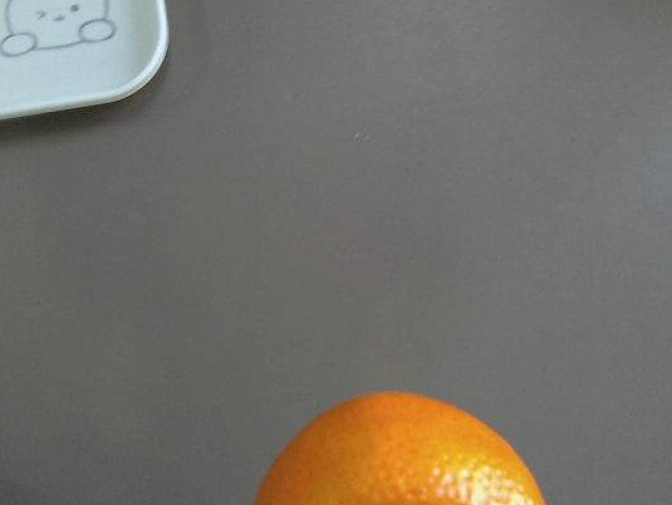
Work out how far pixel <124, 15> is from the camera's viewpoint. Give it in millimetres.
294
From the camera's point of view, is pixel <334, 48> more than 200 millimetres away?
Yes
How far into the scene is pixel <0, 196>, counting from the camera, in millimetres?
292
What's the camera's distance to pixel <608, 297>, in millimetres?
269
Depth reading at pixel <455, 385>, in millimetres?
269
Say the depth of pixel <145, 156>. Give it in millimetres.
289
